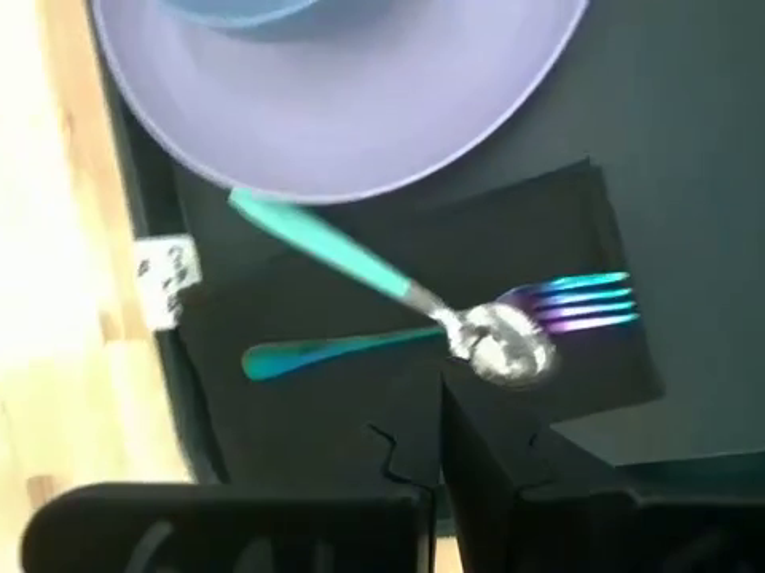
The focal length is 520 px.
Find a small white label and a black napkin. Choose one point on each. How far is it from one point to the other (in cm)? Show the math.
Small white label: pixel (166, 274), depth ≈ 28.4 cm
Black napkin: pixel (577, 269), depth ≈ 24.4 cm
Offset across the image ≈ 21.1 cm
Depth offset = 28.4 − 24.4 = 4.0 cm
Distance = √(offset across the image² + depth offset²) = √(21.1² + 4.0²) = 21.5 cm
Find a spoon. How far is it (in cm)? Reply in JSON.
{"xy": [386, 282], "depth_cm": 26.3}
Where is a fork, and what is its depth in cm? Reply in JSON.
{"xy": [306, 352], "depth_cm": 27.9}
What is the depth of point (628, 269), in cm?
24.1
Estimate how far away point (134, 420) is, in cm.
32.1
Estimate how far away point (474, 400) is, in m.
0.083
